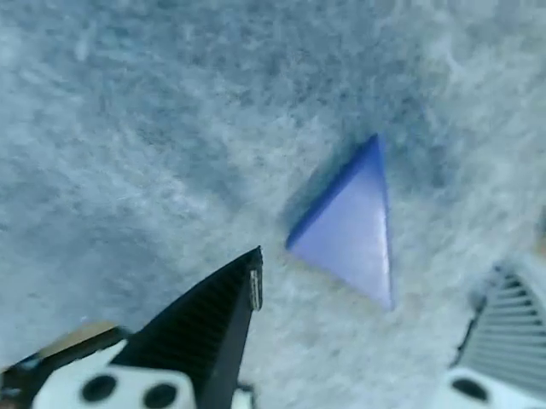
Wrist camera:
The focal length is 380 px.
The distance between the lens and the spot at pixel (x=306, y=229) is 135 millimetres.
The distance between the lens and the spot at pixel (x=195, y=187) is 135 millimetres.
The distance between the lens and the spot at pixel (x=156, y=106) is 123 millimetres.
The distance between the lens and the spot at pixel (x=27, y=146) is 136 millimetres.
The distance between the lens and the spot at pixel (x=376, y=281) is 141 millimetres.
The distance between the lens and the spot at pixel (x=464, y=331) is 155 millimetres.
